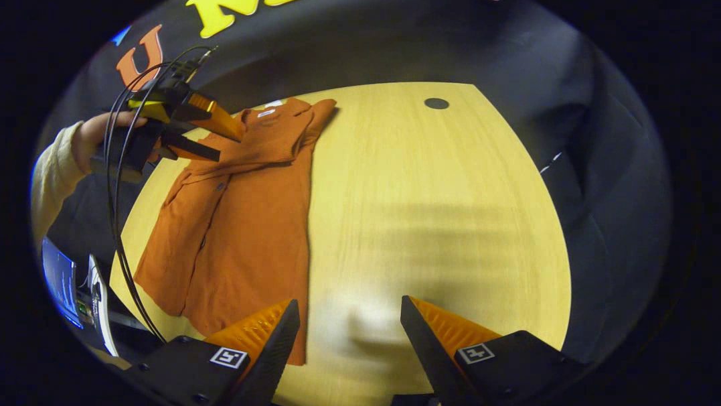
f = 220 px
Operator: How far is point (227, 216) from me, looking through this camera?
Robot: The estimated depth of point (227, 216) from the camera is 30.4 centimetres.
Operator: Camera distance of point (446, 216)?
Robot: The range from the camera to point (446, 216) is 25.2 centimetres.
Operator: Roughly how much farther back than point (446, 325) is point (425, 88)?
Robot: Subtracting the depth of point (446, 325) from that of point (425, 88) gives 36.6 centimetres.
Operator: Between point (190, 220) and the table at (442, 234), how far is it?
Robot: Measured in 3D, the distance from the table at (442, 234) to point (190, 220) is 43.2 centimetres.
